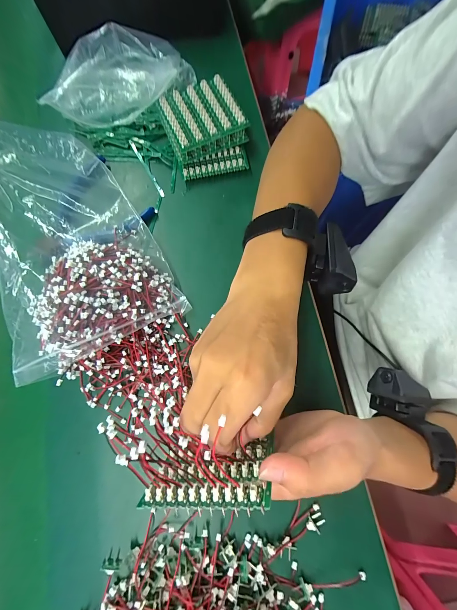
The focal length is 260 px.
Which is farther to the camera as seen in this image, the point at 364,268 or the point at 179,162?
the point at 364,268

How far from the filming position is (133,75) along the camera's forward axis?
326mm

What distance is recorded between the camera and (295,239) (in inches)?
8.05

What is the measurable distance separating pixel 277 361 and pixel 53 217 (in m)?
0.242

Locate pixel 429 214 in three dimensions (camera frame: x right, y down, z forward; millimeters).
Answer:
(205, -93, 263)

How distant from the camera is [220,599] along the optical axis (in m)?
0.211

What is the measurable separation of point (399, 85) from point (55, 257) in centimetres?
33.3

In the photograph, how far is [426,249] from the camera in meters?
0.240

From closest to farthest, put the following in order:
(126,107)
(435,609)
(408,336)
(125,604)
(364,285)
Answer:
(125,604) → (408,336) → (126,107) → (364,285) → (435,609)

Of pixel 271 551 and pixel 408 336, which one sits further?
pixel 408 336

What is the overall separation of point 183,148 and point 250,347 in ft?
0.850

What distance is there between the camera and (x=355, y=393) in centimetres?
37.8

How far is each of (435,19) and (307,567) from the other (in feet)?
1.456

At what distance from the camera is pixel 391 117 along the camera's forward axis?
21.5cm

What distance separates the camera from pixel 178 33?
50.2cm

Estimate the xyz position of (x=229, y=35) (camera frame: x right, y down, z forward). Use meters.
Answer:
(0.001, -0.482, 0.461)

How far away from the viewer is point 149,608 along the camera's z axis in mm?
208

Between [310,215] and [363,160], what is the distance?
0.103 metres

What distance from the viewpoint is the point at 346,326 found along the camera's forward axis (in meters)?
0.379

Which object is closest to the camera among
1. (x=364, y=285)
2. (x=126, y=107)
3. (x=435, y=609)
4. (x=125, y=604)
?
(x=125, y=604)

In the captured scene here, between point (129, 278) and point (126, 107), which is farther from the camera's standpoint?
point (126, 107)

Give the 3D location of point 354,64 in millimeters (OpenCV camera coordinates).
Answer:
(114, -216, 232)

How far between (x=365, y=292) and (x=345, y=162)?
20.6cm
